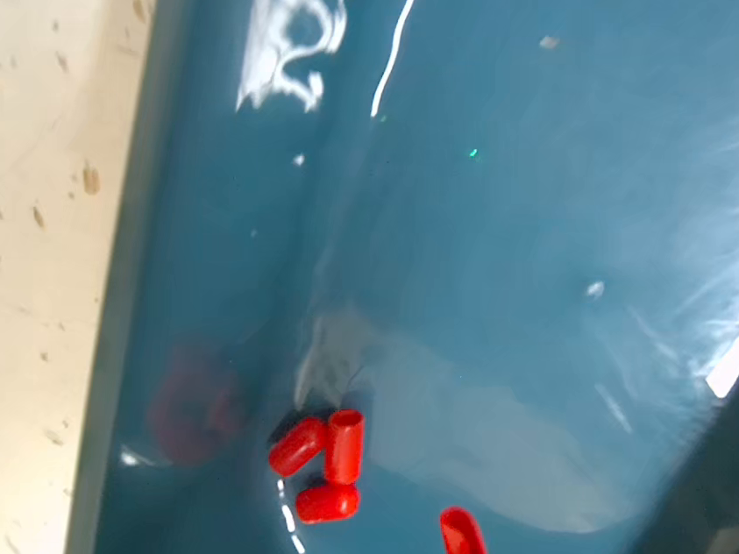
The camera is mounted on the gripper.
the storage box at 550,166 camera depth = 13.7 cm.
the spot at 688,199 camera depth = 12.9 cm.
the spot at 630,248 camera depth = 13.6 cm.
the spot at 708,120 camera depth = 12.4 cm.
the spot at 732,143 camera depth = 12.3 cm.
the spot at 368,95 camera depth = 14.4 cm.
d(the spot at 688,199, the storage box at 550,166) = 3.4 cm.
